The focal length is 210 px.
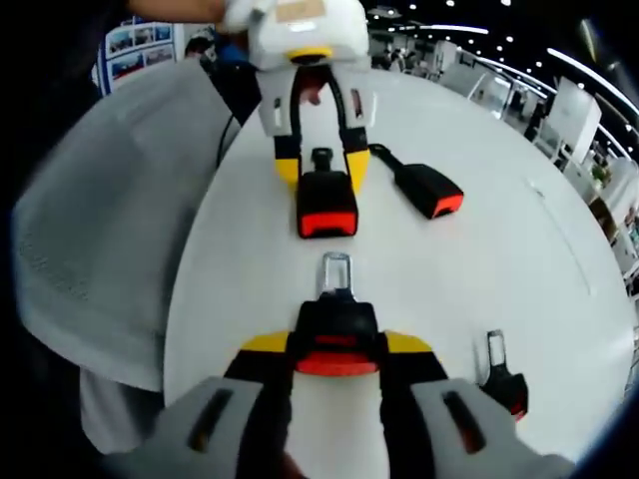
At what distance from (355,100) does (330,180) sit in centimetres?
7.7

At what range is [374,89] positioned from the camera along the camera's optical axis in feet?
1.918

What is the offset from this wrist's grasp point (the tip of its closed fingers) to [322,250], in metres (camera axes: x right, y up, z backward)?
(-0.008, 0.054, -0.050)

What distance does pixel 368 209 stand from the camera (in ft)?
0.679

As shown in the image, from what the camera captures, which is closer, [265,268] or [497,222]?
[265,268]

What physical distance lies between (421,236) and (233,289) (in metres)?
0.174

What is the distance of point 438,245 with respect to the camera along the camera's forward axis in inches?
7.13

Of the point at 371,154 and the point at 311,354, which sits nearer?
the point at 311,354

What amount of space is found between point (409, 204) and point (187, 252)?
23.4 centimetres

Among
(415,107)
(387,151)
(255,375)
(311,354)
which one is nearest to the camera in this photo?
(255,375)

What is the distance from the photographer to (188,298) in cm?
14.4

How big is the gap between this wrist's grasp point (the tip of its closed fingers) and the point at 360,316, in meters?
0.025

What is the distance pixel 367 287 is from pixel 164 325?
0.605ft

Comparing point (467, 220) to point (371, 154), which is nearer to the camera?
point (467, 220)

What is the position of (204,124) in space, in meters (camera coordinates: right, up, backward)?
(-0.194, 0.185, -0.252)

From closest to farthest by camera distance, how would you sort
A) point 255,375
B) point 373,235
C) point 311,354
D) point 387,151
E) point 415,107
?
point 255,375 → point 311,354 → point 373,235 → point 387,151 → point 415,107

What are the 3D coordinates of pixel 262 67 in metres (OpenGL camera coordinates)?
(-0.046, 0.123, -0.106)

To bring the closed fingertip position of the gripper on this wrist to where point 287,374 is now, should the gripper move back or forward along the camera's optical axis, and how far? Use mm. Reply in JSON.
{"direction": "back", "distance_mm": 51}

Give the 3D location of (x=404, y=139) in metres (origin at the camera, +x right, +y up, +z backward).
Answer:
(0.134, 0.178, -0.318)

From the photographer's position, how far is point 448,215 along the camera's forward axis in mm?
207

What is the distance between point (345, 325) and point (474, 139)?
534 millimetres

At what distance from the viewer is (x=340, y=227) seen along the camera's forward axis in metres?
0.170

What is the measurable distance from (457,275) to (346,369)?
0.422ft

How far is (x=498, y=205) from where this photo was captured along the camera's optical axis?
228mm

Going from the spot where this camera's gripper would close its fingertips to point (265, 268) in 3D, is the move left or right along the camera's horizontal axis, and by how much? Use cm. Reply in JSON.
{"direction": "left", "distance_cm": 5.5}

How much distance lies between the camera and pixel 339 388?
0.366ft

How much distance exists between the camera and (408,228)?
193mm
